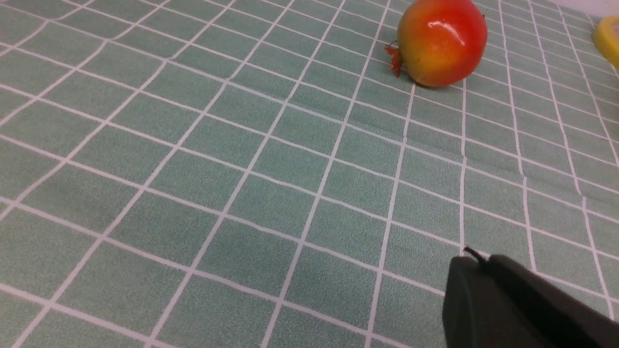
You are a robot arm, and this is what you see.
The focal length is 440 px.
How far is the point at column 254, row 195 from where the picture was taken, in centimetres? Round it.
26

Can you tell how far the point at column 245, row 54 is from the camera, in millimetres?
369

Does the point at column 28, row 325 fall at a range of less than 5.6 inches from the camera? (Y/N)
N.

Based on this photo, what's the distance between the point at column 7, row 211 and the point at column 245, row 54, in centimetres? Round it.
22

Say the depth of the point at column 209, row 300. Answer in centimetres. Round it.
21

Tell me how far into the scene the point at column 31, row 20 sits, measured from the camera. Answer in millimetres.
332

